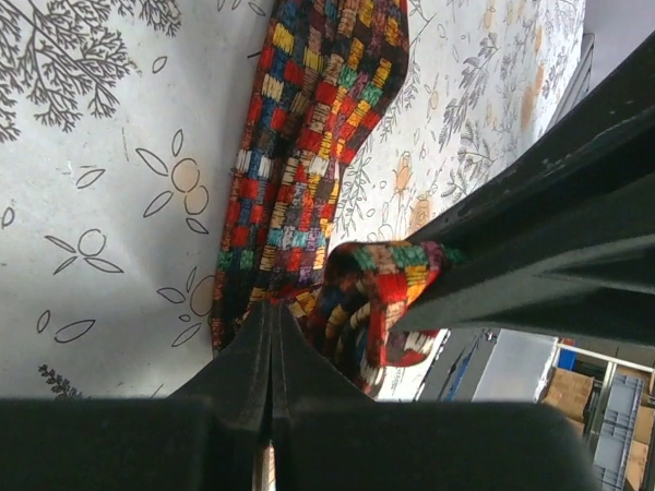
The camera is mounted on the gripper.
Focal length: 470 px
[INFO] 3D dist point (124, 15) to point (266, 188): 6cm
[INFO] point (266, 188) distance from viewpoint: 14cm
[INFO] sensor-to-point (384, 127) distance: 21cm
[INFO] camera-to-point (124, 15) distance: 10cm
